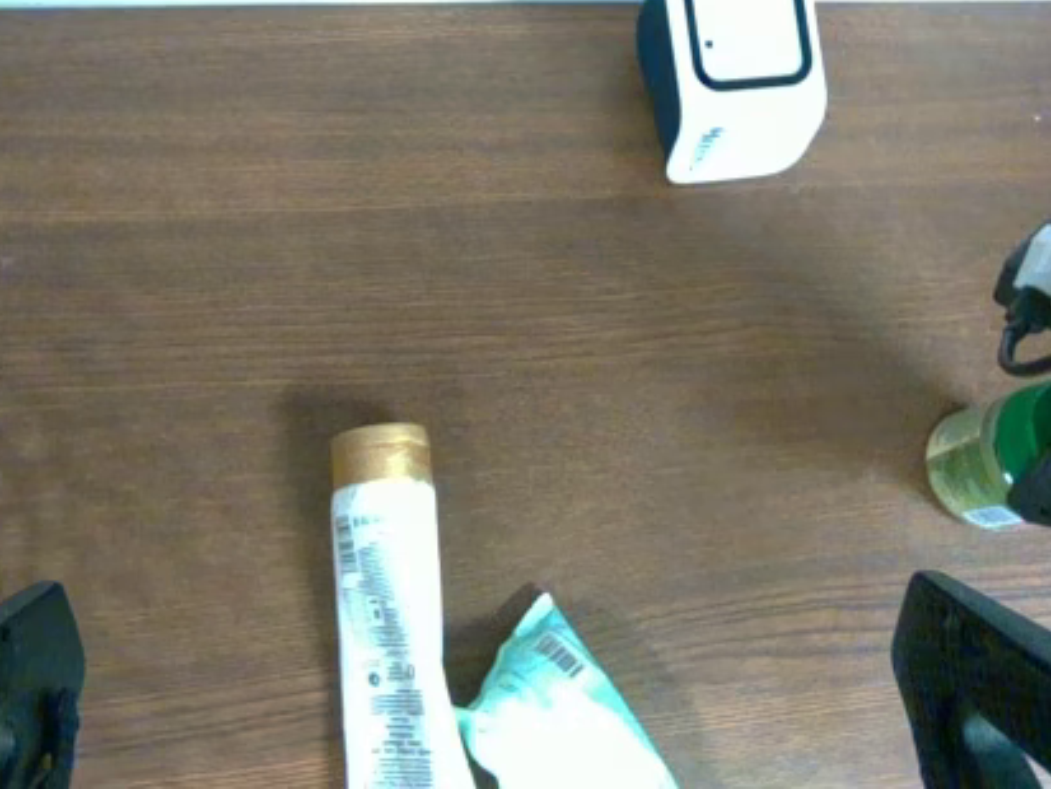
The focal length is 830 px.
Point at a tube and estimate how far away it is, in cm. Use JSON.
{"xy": [403, 747], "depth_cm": 34.7}
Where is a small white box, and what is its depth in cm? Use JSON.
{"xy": [731, 62], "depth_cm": 45.8}
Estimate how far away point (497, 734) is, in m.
0.354
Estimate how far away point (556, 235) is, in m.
0.486
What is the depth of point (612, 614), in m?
0.415
